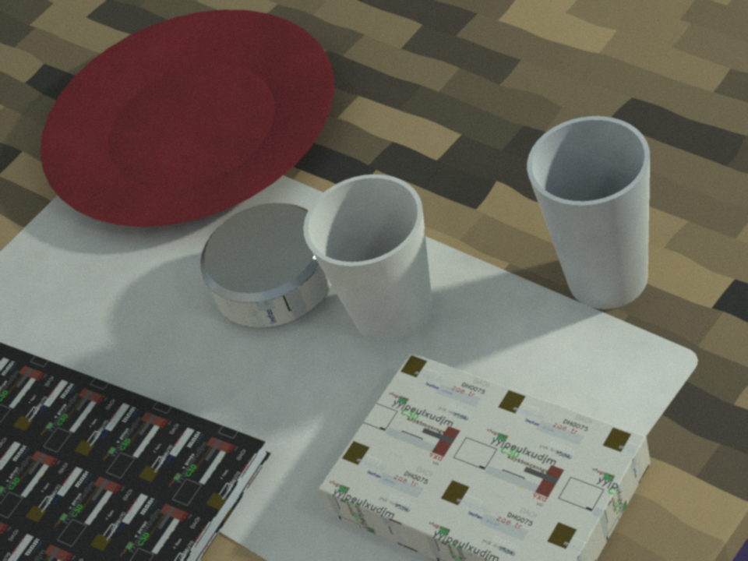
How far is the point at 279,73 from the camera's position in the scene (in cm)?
118.0

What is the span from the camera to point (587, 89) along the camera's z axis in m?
1.111

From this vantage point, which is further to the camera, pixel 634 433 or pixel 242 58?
pixel 242 58

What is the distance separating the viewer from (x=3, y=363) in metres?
1.046

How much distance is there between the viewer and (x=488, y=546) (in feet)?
2.823

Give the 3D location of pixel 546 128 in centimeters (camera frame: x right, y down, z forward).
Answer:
(11.9, -10.5, 109.6)

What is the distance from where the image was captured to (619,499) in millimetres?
877

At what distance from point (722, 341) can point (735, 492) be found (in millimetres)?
105

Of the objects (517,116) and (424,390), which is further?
(517,116)

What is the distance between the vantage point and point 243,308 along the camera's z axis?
1.016 metres

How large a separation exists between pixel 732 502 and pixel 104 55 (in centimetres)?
61.0

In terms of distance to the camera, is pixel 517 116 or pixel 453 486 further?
pixel 517 116

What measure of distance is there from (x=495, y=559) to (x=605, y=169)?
254 millimetres

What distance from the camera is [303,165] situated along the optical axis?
3.690 feet

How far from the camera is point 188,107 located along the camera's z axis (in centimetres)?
118.5

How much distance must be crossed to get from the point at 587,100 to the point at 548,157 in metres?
0.172

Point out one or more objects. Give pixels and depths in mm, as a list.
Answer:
- box (483, 471): 892 mm
- cup (601, 227): 915 mm

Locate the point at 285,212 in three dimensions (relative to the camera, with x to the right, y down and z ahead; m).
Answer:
(-0.058, -0.045, 1.048)
